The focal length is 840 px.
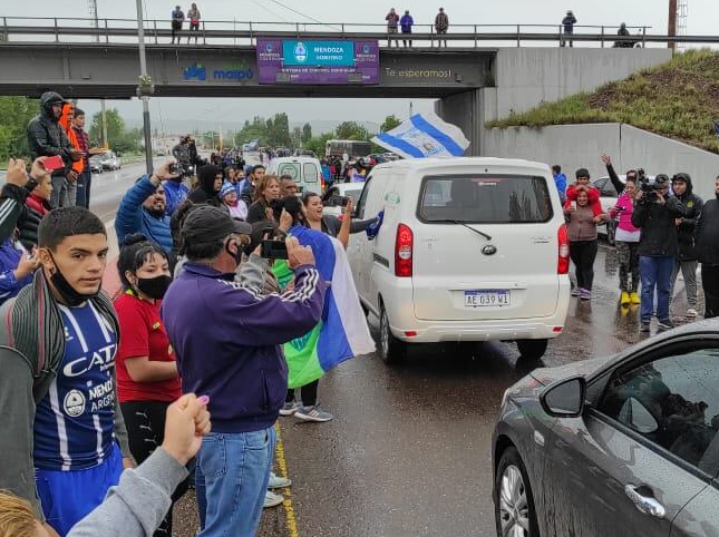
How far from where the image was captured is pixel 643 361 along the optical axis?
3217 mm

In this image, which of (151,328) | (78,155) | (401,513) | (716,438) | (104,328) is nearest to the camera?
(716,438)

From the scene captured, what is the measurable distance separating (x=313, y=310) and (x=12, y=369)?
105cm

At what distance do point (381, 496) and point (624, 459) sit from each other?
2.52 m

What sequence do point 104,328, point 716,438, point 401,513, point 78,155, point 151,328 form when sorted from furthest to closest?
point 78,155 → point 401,513 → point 151,328 → point 104,328 → point 716,438

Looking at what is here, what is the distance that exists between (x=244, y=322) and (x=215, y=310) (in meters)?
0.12

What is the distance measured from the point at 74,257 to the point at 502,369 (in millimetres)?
5925

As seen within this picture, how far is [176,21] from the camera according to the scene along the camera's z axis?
121ft

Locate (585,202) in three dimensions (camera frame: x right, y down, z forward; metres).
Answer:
(3.22, -0.94, 11.71)

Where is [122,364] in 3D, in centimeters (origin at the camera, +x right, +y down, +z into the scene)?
(-109, 45, 404)

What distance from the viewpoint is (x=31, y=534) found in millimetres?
1321

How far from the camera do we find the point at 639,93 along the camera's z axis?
33.2 metres

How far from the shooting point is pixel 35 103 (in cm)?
7741

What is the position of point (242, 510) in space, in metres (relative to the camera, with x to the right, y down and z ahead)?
(-0.46, 0.98, 3.43)

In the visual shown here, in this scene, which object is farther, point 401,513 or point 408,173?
point 408,173

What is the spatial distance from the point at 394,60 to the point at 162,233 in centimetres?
3016

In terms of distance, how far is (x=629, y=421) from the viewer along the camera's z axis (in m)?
3.14

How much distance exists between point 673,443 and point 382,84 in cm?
3604

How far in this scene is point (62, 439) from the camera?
3.01 m

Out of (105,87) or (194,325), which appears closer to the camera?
(194,325)

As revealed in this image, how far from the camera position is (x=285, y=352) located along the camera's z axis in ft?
20.3

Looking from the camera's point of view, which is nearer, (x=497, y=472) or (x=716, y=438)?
(x=716, y=438)

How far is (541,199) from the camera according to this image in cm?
778
